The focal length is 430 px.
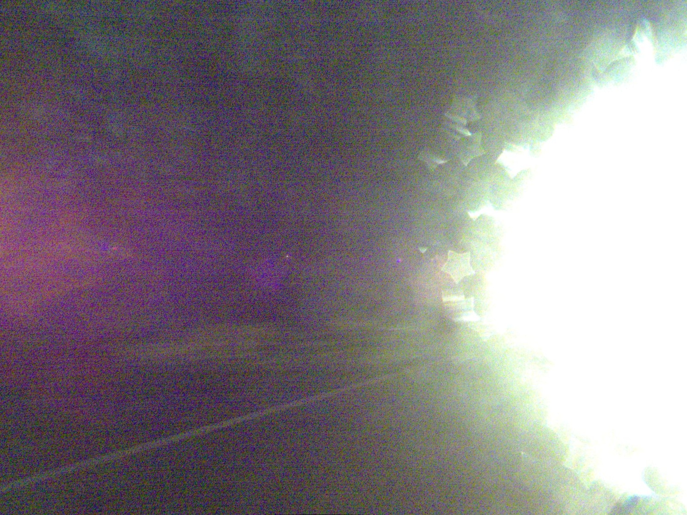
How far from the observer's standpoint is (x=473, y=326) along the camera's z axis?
9.04m

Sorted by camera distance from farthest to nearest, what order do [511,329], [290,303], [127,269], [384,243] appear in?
[384,243] > [290,303] > [511,329] > [127,269]

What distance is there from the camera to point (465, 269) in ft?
54.9

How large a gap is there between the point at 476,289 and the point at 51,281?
12280 millimetres

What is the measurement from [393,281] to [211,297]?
19.3 ft

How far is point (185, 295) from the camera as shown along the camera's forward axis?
8635 mm

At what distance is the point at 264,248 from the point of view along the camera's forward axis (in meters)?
11.9

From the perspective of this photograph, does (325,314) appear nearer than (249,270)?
Yes

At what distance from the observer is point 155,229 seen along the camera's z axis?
774cm

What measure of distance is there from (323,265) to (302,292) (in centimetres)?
204

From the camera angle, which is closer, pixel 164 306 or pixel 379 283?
pixel 164 306

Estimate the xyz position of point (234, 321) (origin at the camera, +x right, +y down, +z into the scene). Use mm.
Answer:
(-2157, 1225, 8366)

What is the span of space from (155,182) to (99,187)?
6.48 ft

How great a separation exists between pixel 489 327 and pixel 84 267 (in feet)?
27.0

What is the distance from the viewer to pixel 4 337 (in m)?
5.73

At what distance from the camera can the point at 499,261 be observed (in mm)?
20326

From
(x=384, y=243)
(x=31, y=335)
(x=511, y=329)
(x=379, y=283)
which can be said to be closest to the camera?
(x=31, y=335)

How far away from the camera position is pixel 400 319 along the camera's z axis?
10217 millimetres

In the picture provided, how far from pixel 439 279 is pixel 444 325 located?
5549mm

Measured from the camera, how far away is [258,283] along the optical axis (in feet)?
33.4

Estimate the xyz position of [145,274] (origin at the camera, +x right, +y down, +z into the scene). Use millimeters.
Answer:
(-3825, 316, 8057)

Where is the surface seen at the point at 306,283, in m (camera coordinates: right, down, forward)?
(-0.92, 0.63, 10.64)

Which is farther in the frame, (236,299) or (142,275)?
(236,299)
